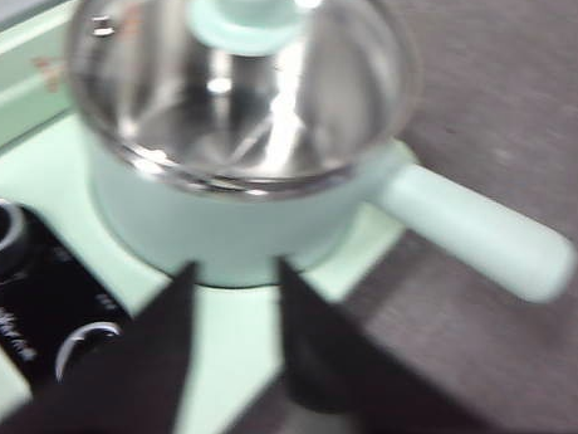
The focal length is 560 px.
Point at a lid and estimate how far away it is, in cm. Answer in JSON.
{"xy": [238, 68], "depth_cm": 24.3}
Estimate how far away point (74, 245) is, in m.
0.286
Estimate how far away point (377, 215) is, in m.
0.313
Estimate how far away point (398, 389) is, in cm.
7.4
